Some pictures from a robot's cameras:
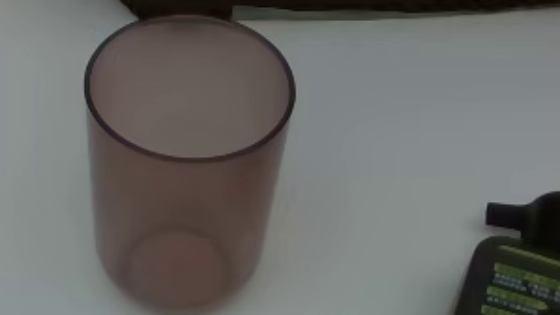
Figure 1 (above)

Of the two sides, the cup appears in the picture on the left.
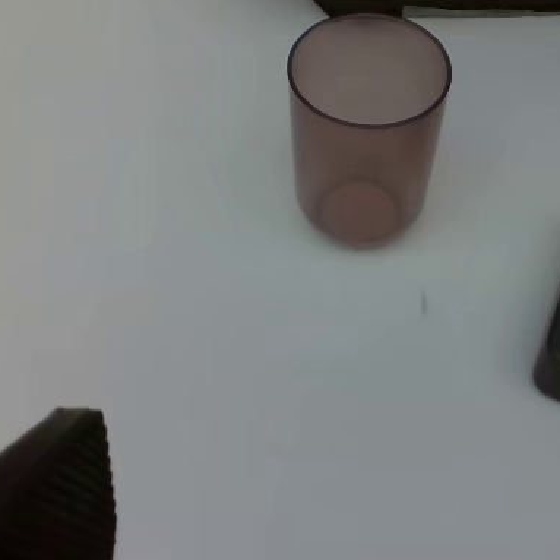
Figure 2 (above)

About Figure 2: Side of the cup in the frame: right.
